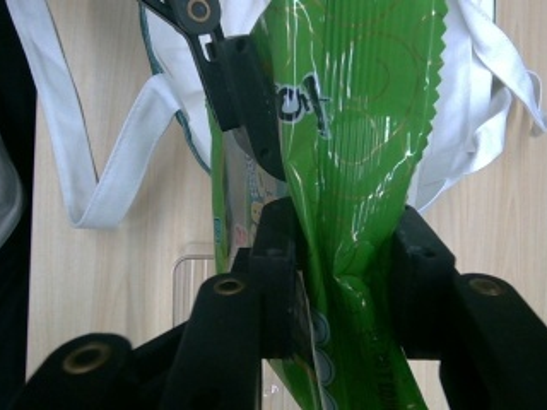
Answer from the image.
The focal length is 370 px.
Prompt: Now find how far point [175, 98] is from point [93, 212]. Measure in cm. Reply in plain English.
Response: ~9.6 cm

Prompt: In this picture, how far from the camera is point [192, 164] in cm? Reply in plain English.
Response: Its depth is about 30.5 cm.

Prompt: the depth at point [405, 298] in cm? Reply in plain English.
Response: 7.4 cm from the camera.

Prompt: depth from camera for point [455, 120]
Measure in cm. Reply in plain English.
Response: Its depth is about 25.2 cm.

